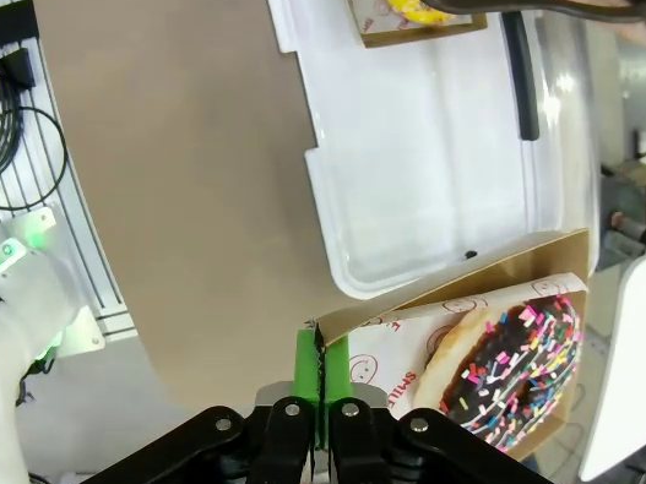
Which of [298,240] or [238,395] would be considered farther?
[238,395]

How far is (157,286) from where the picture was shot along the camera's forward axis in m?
0.479

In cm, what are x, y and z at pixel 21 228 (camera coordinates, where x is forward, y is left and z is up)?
(54.4, 43.9, 1.9)

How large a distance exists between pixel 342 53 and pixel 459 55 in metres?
0.132

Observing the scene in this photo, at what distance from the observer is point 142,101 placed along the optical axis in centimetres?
40.9

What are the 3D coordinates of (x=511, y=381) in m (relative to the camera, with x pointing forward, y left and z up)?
(0.167, -0.079, -0.058)

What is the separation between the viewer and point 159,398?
128.4cm

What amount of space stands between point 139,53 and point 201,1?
0.081 m

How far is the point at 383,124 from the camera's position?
1.490 feet

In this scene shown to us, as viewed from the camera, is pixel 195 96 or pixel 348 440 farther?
pixel 195 96

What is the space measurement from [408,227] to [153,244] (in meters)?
0.285

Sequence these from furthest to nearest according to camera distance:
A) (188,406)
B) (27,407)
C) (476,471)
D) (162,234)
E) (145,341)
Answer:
(27,407)
(188,406)
(145,341)
(162,234)
(476,471)

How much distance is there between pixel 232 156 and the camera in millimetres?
445

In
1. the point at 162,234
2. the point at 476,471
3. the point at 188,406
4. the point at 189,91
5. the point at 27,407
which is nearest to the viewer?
the point at 476,471

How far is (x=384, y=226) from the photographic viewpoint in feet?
1.612

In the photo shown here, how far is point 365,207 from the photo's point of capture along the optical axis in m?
0.480

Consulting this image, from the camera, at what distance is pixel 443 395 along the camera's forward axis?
16.3cm

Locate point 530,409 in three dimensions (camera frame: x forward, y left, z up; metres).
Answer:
(0.181, -0.097, -0.078)

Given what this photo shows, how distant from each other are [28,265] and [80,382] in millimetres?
894

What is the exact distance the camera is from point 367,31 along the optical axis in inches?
16.35

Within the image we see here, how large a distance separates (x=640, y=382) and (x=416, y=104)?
0.827m

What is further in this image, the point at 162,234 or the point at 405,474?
the point at 162,234

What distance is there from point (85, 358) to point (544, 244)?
1.365 meters
